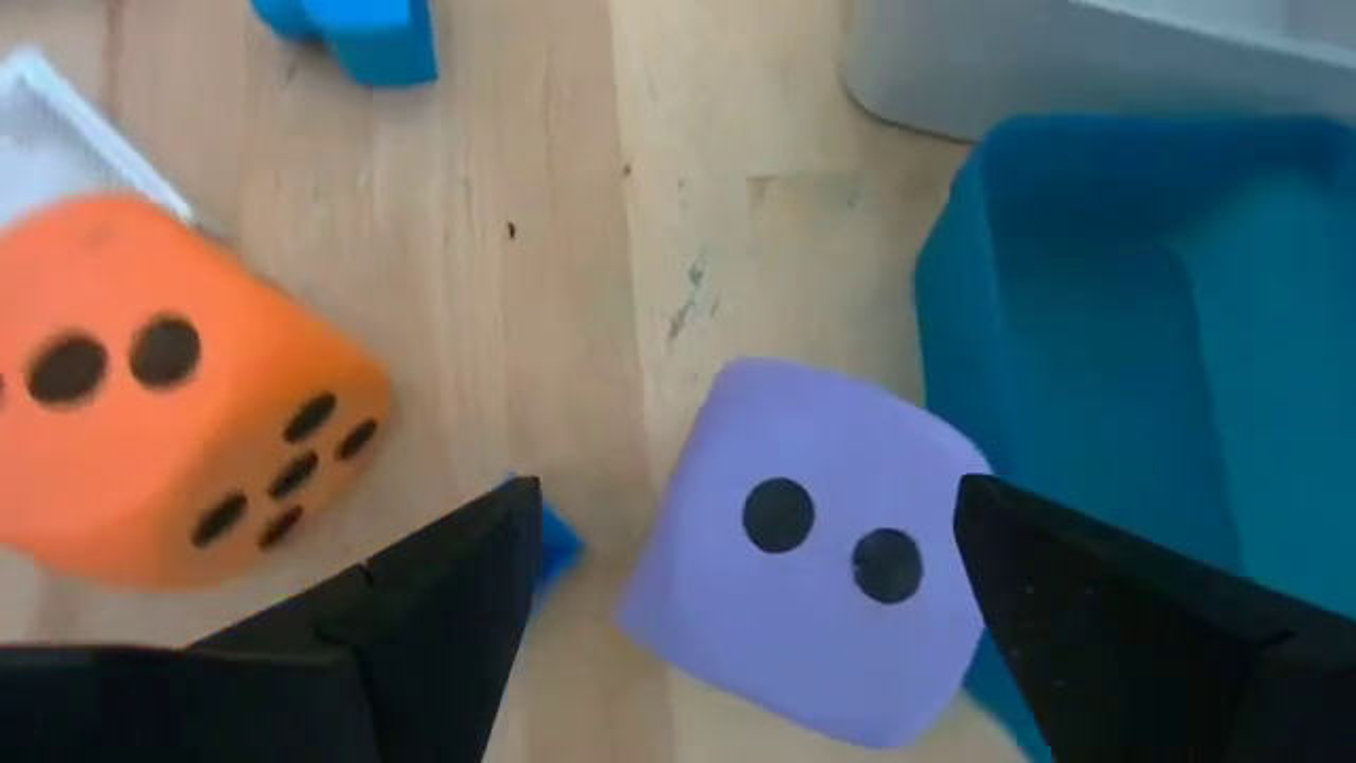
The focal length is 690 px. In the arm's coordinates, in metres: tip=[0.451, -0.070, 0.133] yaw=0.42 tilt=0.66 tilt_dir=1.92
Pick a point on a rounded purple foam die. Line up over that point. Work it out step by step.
Rounded purple foam die: pixel (797, 594)
Spot straight below the gripper: (718, 528)
Error right in the picture ≈ 0.018 m
Error up in the picture ≈ -0.014 m
Picture right, in the arm's axes = (cos(yaw), sin(yaw)) = (cos(0.42), sin(0.42)) = (0.913, 0.408)
Picture up, in the arm's axes = (-sin(yaw), cos(yaw)) = (-0.408, 0.913)
Move = error right × picture right + error up × picture up = 0.018 × (0.913, 0.408) + (-0.014) × (-0.408, 0.913) = (0.022, -0.005) m
New position = tip + move = (0.451, -0.070) + (0.022, -0.005) = (0.473, -0.075) m
Distance to move = √(0.022² + (-0.005)²) = 0.023 m
Lined up before the move (within 0.02 m)? 0.023 ≥ 0.02, so no
